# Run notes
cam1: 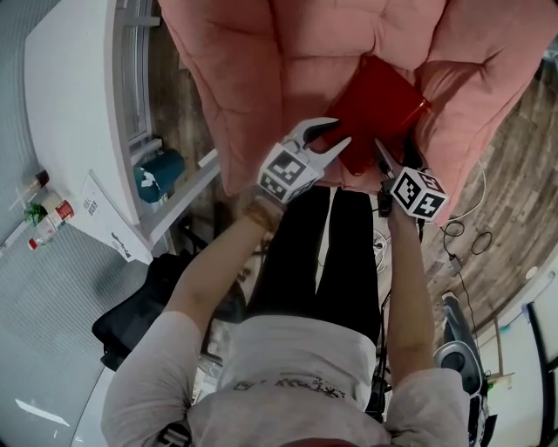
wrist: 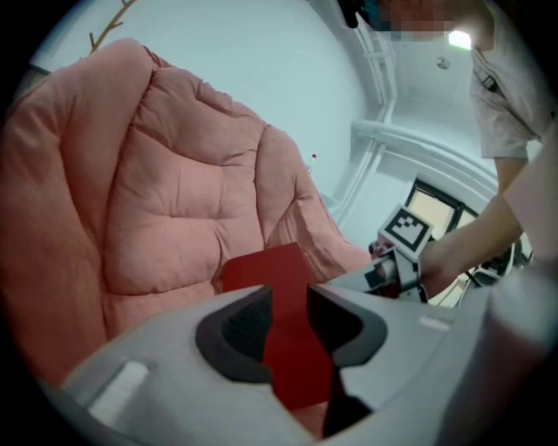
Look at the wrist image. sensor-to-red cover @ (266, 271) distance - 248 millimeters
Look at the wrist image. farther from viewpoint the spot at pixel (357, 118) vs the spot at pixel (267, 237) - the spot at pixel (357, 118)
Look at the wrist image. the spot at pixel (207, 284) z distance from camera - 264 millimeters
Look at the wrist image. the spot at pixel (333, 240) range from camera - 311 millimeters
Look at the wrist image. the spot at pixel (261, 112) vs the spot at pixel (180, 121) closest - the spot at pixel (180, 121)
